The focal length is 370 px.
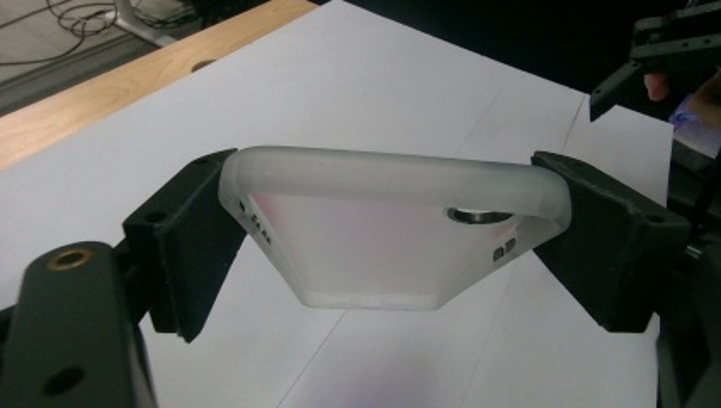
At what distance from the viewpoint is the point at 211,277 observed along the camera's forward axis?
0.09 metres

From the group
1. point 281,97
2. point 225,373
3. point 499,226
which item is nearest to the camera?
point 499,226

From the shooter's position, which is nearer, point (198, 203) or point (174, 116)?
point (198, 203)

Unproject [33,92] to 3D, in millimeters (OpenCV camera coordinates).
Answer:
(-1229, -419, 1375)

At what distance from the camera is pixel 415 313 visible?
26.1 cm

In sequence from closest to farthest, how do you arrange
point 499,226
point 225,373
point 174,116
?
1. point 499,226
2. point 225,373
3. point 174,116

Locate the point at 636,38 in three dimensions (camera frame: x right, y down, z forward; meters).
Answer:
(0.194, -0.116, 0.256)

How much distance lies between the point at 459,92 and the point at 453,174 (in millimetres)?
406

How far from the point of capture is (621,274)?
0.246 feet

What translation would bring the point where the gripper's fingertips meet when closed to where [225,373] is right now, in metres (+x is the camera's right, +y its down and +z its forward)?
(-0.087, 0.107, 0.115)

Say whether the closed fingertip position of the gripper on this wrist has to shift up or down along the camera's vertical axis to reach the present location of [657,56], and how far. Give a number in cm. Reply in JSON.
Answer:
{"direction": "up", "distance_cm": 9.1}

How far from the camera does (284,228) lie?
0.10 metres

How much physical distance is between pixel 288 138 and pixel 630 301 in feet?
1.07

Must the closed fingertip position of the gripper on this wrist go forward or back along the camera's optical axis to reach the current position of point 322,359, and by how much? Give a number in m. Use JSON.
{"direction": "forward", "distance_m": 0.126}

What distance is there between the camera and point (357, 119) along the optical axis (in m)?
0.39

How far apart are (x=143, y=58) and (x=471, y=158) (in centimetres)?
42.0

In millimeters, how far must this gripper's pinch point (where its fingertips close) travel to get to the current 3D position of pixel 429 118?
323

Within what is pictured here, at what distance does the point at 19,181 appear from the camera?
298 mm

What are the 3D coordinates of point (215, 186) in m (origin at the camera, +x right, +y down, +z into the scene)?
(-0.035, -0.004, 0.088)

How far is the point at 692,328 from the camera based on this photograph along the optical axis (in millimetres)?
66

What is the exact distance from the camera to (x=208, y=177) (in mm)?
86

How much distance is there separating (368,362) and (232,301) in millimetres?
100

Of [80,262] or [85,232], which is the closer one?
[80,262]

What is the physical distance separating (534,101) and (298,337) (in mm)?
397

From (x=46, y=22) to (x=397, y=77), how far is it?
2.05 m

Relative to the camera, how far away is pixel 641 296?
0.08 m

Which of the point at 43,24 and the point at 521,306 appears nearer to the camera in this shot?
the point at 521,306
